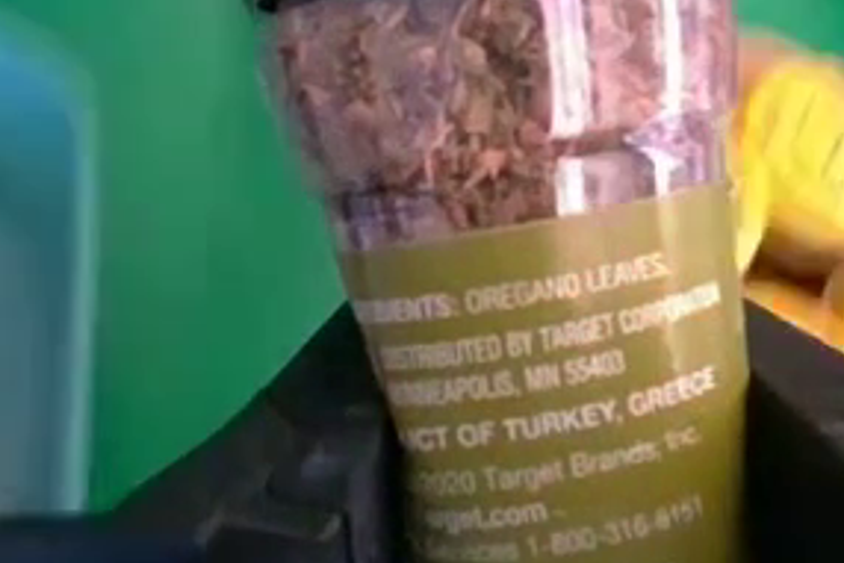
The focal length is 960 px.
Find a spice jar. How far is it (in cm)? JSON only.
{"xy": [517, 169], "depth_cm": 6.9}
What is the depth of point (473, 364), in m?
0.070
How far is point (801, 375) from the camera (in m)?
0.078
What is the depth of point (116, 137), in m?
0.319
